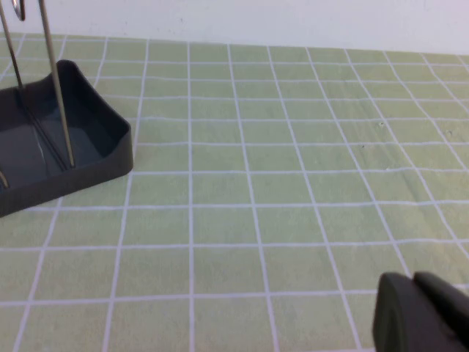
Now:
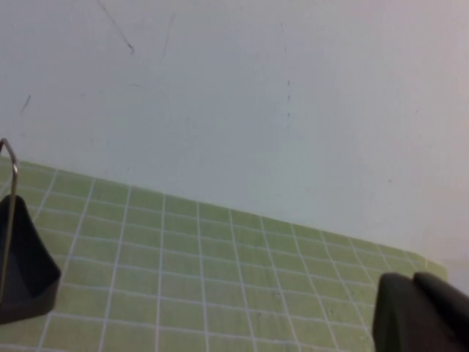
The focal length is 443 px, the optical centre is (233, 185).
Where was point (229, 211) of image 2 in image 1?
[306, 50]
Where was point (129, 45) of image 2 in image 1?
out of view
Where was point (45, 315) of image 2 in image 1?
[126, 175]
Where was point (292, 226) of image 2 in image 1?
[384, 53]
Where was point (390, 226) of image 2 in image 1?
out of view
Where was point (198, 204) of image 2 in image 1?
[268, 48]
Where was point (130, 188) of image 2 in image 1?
[188, 45]
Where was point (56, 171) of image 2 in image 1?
[107, 40]
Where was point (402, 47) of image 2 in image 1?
out of view
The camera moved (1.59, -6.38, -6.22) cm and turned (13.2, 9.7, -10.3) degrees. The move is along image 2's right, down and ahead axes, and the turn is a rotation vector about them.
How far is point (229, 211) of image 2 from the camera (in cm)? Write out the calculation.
Same point in image 1: (306, 50)
Lens distortion: small
With the camera's turn undone = (306, 50) rotated by (-13.2, -9.7, 10.3) degrees = (242, 165)
Shift in y = 165 − 211 = -46 px
Pixels from centre = 165 − 185 = -20 px
Depth = (focal length × move down − pixels from centre × move ahead) / shift = (443 × (-6.38) − (-20) × (-6.22)) / (-46) = (-2826.34 − 124.4) / (-46) = -2950.74 / (-46) = 64.1 cm
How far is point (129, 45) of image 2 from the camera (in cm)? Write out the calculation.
Same point in image 1: out of view, so can't triangulate
Estimated depth ≈ 52.7 cm
